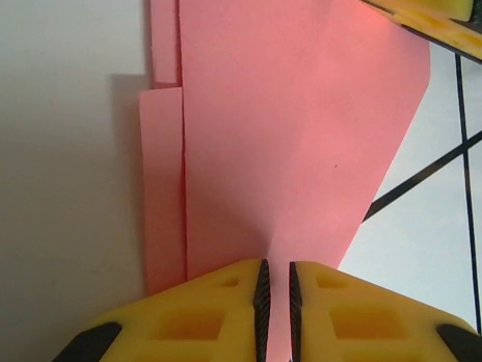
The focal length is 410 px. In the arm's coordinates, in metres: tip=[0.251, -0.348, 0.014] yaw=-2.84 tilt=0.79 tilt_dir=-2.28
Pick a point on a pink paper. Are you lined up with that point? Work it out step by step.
Pink paper: pixel (305, 85)
Where the gripper would land if it went straight down: (264, 272)
Error right in the image ≈ 0.013 m
Error up in the image ≈ 0.044 m
Image right, in the arm's axes = (cos(yaw), sin(yaw)) = (cos(-2.84), sin(-2.84)) = (-0.955, -0.297)
Image up, in the arm's axes = (-sin(yaw), cos(yaw)) = (0.297, -0.955)
Move = error right * image right + error up * image up = 0.013 * (-0.955, -0.297) + 0.044 * (0.297, -0.955) = (0.001, -0.046) m
Goal = tip + move = (0.251, -0.348) + (0.001, -0.046) = (0.252, -0.394) m
Length of the move = sqrt(0.001^2 + (-0.046)^2) = 0.046 m
Lined up (within 0.02 m)? 0.046 >= 0.02, so no
